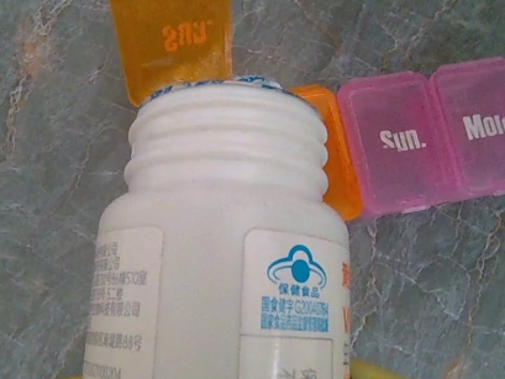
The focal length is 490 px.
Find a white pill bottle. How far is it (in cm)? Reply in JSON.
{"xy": [226, 288], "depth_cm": 6.5}
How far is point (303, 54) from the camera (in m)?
0.164
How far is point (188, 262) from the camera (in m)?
0.066
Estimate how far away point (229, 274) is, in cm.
6.5
